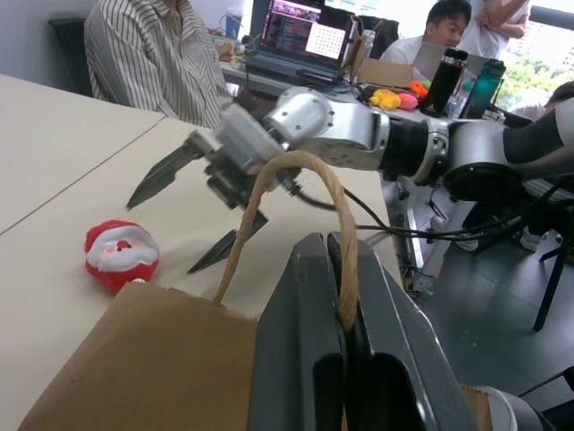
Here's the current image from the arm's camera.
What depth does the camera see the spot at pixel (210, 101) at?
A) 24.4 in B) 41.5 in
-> B
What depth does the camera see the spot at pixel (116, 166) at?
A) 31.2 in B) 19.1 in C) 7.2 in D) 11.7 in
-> B
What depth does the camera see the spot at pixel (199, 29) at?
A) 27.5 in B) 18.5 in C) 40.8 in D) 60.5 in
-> C
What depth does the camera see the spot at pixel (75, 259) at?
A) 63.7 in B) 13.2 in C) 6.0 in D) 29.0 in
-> B
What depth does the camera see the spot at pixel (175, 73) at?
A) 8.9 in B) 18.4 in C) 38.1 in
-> C
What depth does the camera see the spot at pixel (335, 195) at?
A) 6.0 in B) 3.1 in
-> B
